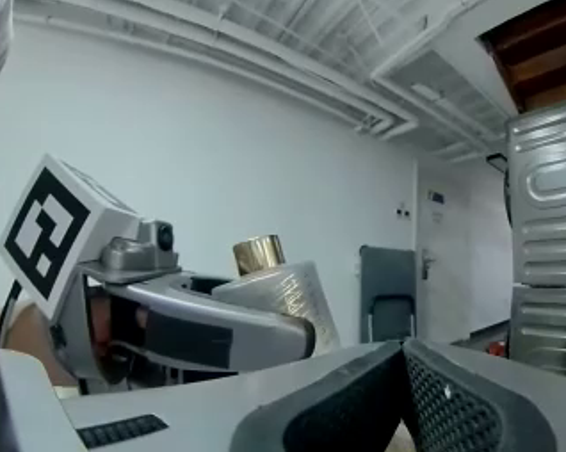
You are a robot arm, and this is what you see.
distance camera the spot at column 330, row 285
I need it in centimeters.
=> 211.8cm
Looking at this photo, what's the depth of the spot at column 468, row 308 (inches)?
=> 107.9in
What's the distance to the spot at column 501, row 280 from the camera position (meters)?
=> 3.061m
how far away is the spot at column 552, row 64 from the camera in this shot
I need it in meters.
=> 0.915m
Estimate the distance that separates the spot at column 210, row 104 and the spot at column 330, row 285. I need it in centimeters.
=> 162.7cm
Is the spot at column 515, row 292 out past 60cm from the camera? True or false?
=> True
